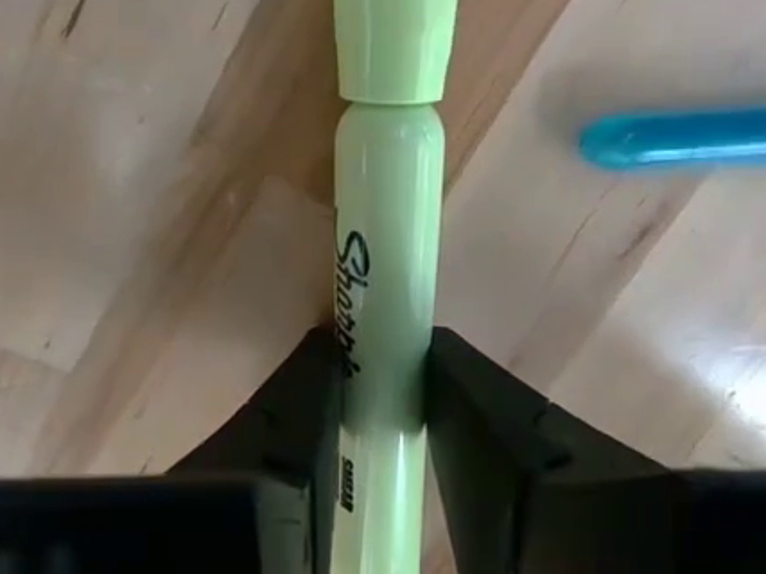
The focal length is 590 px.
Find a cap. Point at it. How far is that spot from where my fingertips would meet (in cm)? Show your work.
Where the fingertips would meet: pixel (384, 352), depth: about 10.9 cm
Cap: pixel (399, 9), depth: about 7.9 cm
Forward = object depth - fingertip depth = 7.9 - 10.9 = -3.0 cm
Right of the fingertips: about -0.1 cm
Down from the fingertips: about -5.1 cm
Straight-line distance = sqrt(forward^2 + right^2 + down^2) = sqrt((-3.0)^2 + (-0.1)^2 + (-5.1)^2) = 5.9 cm
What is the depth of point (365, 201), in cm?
8.5
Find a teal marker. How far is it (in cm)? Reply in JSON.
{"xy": [722, 131], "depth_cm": 10.0}
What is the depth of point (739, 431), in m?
0.134
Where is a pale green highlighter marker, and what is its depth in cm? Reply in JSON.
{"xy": [388, 198], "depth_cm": 8.4}
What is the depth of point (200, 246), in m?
0.099
